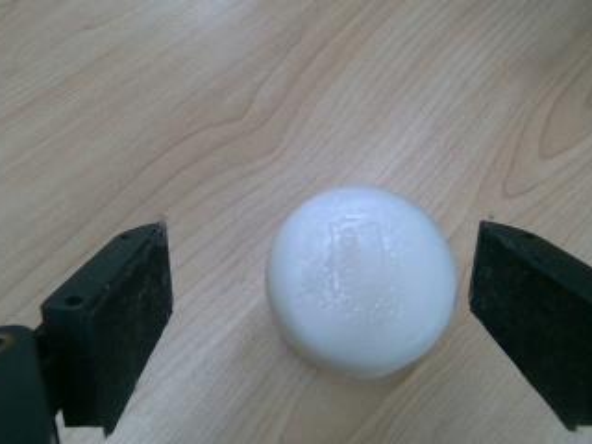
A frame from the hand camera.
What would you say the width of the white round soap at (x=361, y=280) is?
6.1 cm
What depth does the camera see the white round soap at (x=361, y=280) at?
12.9 cm from the camera.
